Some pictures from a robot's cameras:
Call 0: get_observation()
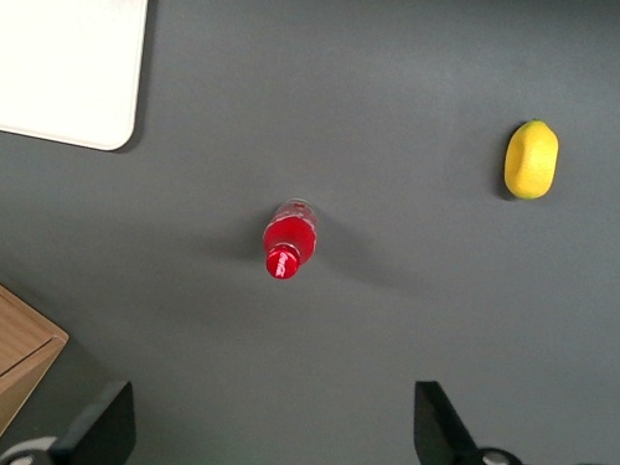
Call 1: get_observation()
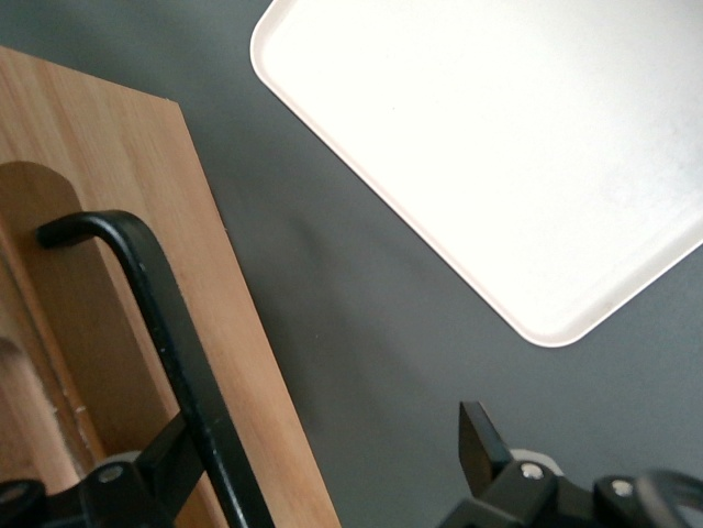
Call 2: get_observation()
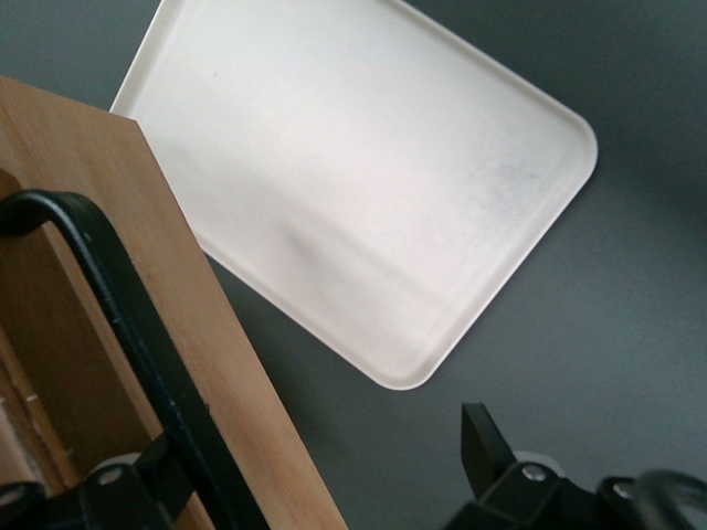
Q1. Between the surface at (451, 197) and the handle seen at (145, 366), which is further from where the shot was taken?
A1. The surface at (451, 197)

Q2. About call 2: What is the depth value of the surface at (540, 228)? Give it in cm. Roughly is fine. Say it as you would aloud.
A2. Thirty-four centimetres

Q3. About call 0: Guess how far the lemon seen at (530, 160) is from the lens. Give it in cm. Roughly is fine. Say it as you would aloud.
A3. Fifty-one centimetres

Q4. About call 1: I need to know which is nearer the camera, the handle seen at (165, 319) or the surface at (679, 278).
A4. The handle seen at (165, 319)

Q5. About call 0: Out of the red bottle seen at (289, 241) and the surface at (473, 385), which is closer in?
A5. The red bottle seen at (289, 241)

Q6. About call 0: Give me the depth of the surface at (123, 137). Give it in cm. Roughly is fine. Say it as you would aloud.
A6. Fifty-seven centimetres

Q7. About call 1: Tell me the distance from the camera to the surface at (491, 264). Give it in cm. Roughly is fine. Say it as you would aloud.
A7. Thirty-six centimetres

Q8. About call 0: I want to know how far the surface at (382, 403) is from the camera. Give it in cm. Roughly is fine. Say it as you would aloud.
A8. Sixty-three centimetres

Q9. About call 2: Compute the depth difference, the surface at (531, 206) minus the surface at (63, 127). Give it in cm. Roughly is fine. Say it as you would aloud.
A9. Sixteen centimetres

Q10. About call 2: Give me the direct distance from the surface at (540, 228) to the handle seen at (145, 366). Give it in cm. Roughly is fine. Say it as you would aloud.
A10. Thirty-one centimetres

